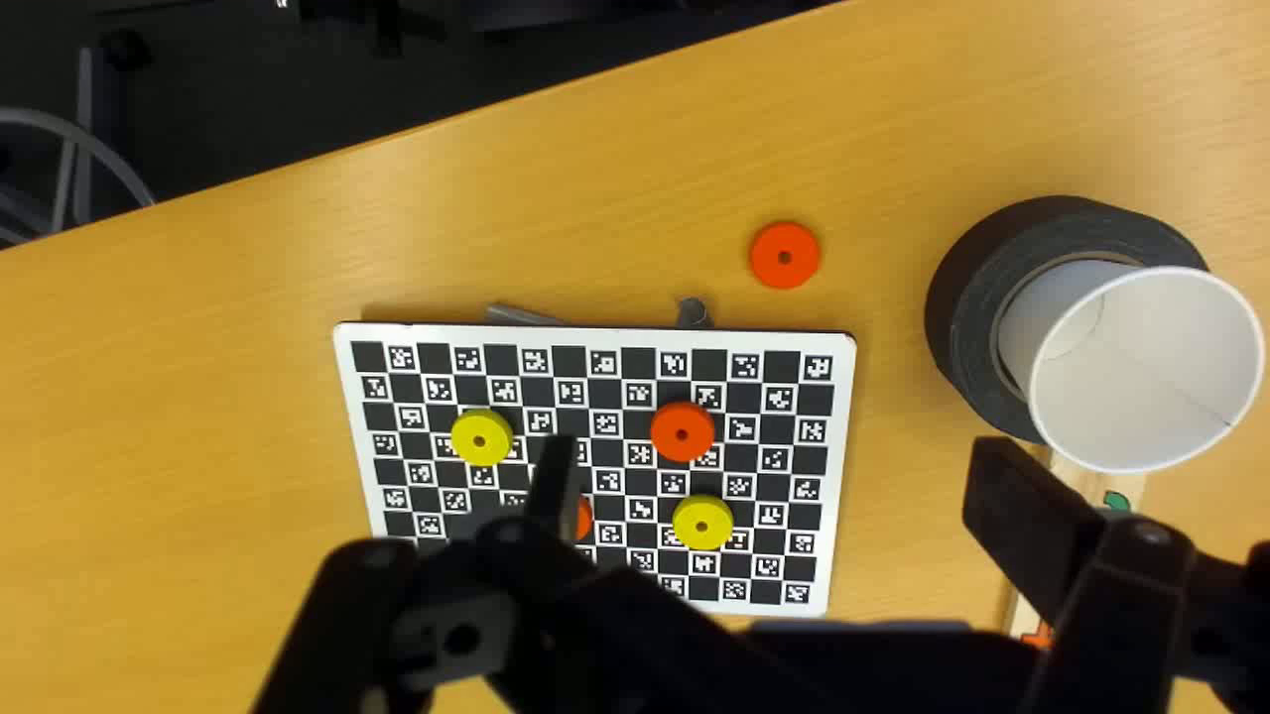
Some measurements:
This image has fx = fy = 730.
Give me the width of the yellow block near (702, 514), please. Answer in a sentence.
I'd estimate 36 mm.
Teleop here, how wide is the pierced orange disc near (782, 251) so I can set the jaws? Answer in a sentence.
It's about 37 mm across.
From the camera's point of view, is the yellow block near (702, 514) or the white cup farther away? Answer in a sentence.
I'd go with the yellow block.
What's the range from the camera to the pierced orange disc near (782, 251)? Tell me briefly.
Approximately 393 mm.
